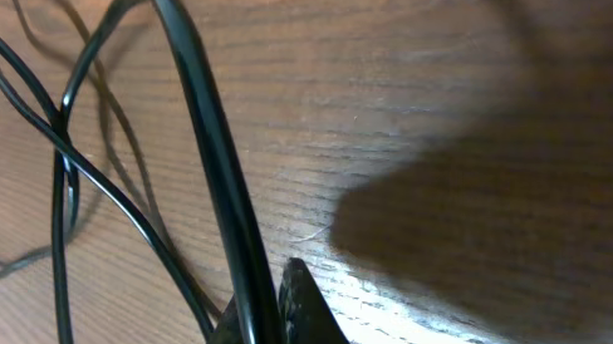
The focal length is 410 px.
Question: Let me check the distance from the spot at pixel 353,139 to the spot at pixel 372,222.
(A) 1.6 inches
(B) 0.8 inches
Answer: (B)

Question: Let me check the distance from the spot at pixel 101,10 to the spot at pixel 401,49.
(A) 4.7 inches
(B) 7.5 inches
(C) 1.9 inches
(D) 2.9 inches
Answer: (A)

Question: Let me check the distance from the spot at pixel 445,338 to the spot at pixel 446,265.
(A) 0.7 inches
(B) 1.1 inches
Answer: (A)

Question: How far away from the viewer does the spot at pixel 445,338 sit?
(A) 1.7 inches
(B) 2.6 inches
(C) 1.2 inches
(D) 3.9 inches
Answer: (D)

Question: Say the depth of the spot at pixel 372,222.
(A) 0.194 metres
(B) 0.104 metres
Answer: (B)

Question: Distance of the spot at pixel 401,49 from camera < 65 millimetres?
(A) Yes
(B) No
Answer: (B)

